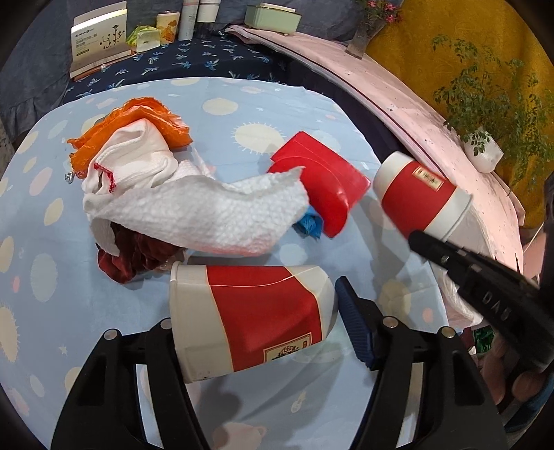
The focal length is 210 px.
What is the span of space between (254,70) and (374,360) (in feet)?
2.415

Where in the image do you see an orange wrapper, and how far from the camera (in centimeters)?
(138, 109), 12.2 centimeters

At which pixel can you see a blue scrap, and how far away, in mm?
(310, 226), 184 mm

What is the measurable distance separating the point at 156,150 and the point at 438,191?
0.763 ft

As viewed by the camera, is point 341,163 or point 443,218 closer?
point 443,218

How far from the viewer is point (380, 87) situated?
493 millimetres

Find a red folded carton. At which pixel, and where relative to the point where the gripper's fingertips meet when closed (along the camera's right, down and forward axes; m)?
(322, 183), offset (0.040, -0.071, 0.052)

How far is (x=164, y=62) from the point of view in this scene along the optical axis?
388 mm

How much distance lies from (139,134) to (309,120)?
25.0cm

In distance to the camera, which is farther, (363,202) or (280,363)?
(363,202)

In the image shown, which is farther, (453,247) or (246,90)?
(246,90)

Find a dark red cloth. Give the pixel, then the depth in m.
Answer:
(135, 255), 0.116 m

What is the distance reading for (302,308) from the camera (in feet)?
0.312

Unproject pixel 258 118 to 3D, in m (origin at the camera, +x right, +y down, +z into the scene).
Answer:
(-0.027, -0.149, 0.271)

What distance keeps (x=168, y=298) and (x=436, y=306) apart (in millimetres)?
285

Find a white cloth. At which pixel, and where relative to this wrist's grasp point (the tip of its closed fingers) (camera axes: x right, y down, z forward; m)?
(139, 158), offset (-0.119, -0.092, 0.018)

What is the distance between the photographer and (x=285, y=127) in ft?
0.900

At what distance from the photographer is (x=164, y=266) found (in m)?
0.137

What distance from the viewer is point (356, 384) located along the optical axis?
134mm

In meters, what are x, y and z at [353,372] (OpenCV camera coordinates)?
(0.063, 0.124, 0.140)

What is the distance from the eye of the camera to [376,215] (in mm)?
236

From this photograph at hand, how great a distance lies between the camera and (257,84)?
33.2 cm
